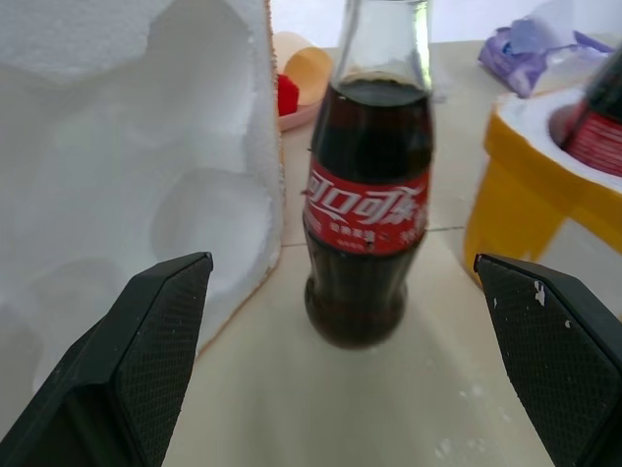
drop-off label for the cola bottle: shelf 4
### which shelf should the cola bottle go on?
shelf 4

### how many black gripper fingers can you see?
there are two black gripper fingers in view.

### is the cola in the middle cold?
i can't tell how cold it is from a photo.

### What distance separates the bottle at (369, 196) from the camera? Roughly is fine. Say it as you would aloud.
Fifteen centimetres.

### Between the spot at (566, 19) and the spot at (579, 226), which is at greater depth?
The spot at (566, 19).

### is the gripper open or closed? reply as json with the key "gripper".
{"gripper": "open"}

